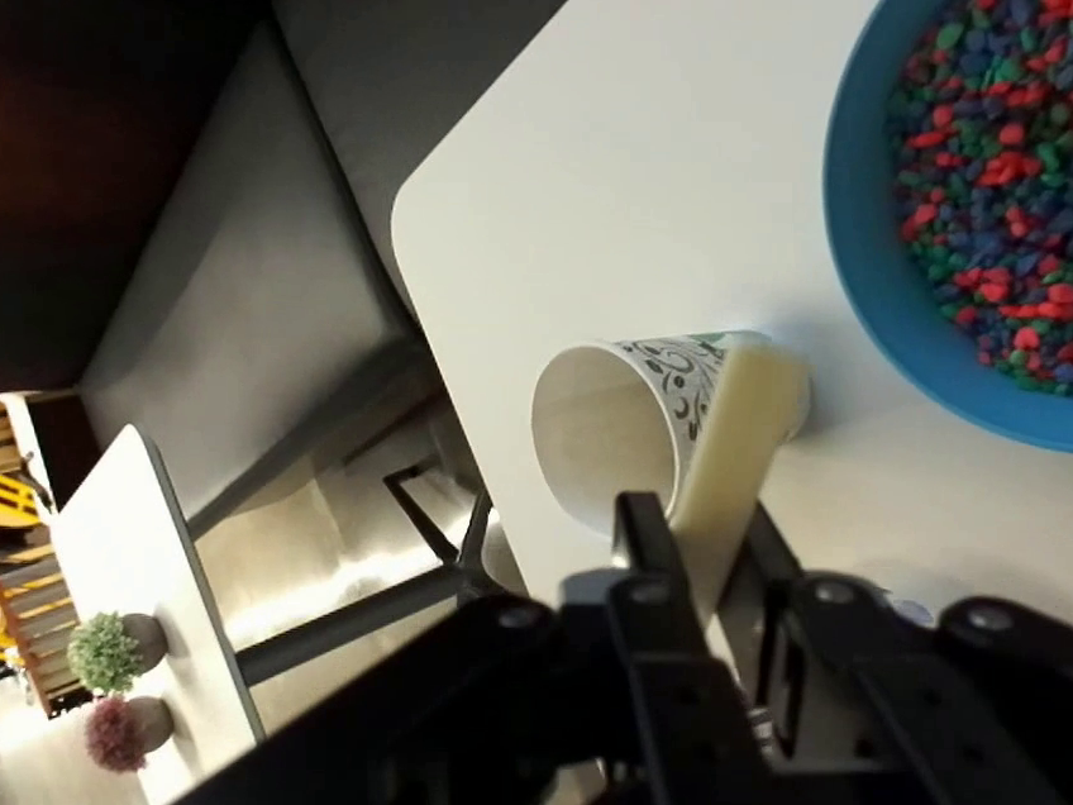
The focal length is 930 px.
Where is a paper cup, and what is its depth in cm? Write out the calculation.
Location: (613, 422)
Endpoints: (561, 502), (689, 336)
Size in pixels = sqrt((689 - 561)^2 + (502 - 336)^2) = 210 px
Actual size ≈ 9.4 cm
Depth = focal length * actual size / size in pixels = 930 * 9.4 / 210 = 41.6 cm
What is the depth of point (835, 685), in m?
0.11
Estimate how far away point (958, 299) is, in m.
0.34
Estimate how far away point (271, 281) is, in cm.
139.2
